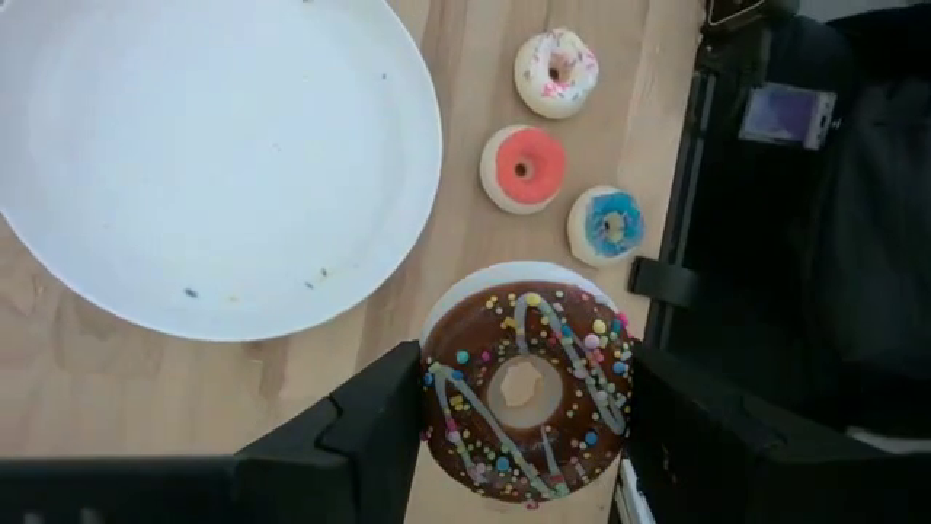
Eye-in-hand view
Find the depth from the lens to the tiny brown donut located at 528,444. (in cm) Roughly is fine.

10

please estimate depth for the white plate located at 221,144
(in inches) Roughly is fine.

9

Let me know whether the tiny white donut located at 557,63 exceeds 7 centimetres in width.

no

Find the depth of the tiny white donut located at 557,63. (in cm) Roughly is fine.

29

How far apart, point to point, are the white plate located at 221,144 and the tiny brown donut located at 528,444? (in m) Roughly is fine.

0.21

